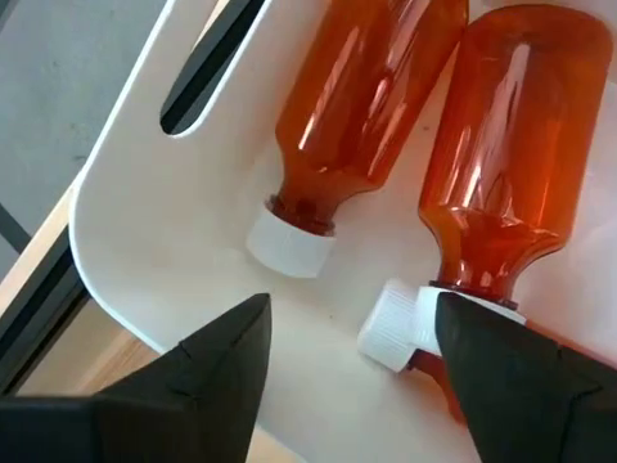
Where's the white cap at <292, 251> relative to you, gripper frame, all three ways, in inches? Roughly is fine. Spell it out. Answer: left one inch, up zero inches, forward one inch
Where along the depth axis is the red bottle at <505, 169>, counting from the camera, in inches? Roughly is fine. Spell it out. Answer: four inches
